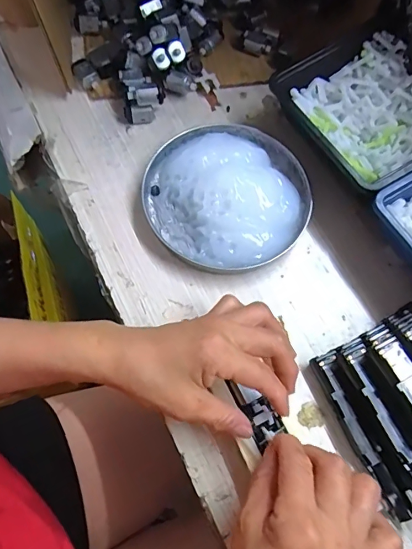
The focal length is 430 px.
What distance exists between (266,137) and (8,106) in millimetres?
256

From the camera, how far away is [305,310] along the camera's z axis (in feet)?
1.174

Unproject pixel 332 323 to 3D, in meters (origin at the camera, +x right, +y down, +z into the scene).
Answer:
(0.104, 0.041, 0.354)

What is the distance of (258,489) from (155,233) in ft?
0.694

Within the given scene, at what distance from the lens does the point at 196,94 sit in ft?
1.423

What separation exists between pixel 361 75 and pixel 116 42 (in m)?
0.241

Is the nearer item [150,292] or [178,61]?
[150,292]

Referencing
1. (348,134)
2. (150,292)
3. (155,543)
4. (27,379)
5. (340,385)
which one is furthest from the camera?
(155,543)

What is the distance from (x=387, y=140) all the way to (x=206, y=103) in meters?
0.177

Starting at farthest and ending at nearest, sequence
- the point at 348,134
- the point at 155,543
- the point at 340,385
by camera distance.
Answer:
the point at 155,543, the point at 348,134, the point at 340,385

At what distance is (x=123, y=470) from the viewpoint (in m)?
0.467

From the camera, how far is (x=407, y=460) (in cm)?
28.1

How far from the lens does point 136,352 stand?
0.263 metres

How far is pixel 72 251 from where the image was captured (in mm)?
1164

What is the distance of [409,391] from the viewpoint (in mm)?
279

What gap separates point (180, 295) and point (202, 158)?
0.123 meters

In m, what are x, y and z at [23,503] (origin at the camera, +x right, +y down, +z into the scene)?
(-0.145, 0.181, 0.339)

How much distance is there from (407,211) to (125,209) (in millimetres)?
234

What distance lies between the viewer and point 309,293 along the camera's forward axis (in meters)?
0.364

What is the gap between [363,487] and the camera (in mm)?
248

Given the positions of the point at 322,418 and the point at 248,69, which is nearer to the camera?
the point at 322,418

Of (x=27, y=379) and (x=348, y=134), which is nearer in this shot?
(x=27, y=379)

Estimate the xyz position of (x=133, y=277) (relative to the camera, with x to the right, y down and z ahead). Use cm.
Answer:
(-6.1, 0.3, 35.7)
